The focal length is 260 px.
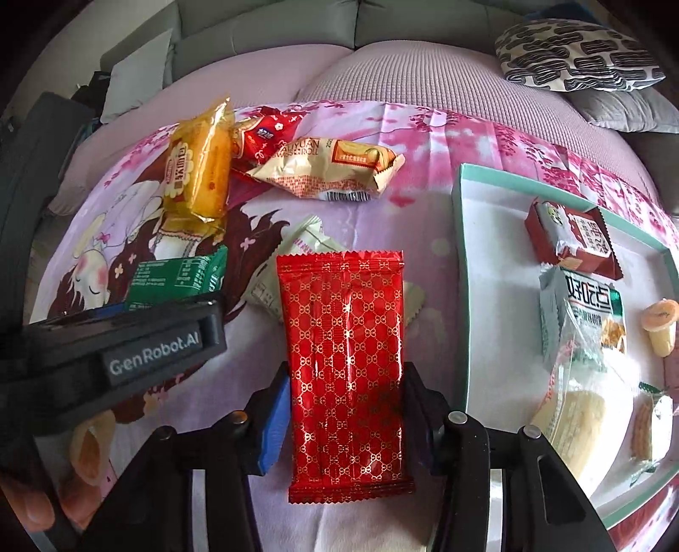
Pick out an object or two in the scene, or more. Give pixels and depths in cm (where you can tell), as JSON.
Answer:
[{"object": "dark red packet", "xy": [573, 238]}, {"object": "jelly cup", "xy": [660, 327]}, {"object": "patterned pillow", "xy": [573, 55]}, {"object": "red patterned packet", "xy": [346, 361], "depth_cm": 10.3}, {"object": "grey-green packet", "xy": [582, 310]}]

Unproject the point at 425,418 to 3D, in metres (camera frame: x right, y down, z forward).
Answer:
(0.026, 0.038, 0.075)

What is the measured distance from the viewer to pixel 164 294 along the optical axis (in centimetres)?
13.0

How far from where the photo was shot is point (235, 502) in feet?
0.138

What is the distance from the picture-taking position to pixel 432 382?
12.2 centimetres

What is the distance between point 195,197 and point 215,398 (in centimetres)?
13.3

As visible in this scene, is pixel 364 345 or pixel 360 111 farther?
pixel 360 111

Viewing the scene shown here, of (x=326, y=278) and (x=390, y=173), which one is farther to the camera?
(x=390, y=173)

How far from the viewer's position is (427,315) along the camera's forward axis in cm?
13.7

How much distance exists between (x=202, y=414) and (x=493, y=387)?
0.163 meters

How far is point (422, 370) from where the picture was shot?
0.125 metres

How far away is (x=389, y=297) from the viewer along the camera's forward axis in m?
0.110

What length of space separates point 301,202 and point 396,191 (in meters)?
0.069

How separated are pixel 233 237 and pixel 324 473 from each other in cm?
16.0

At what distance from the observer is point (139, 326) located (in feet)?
0.189

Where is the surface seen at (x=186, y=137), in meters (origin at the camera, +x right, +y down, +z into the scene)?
(-0.114, -0.116, 0.135)

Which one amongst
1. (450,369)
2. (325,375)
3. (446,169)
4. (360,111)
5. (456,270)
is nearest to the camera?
(325,375)

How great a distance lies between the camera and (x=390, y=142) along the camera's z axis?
0.203 metres
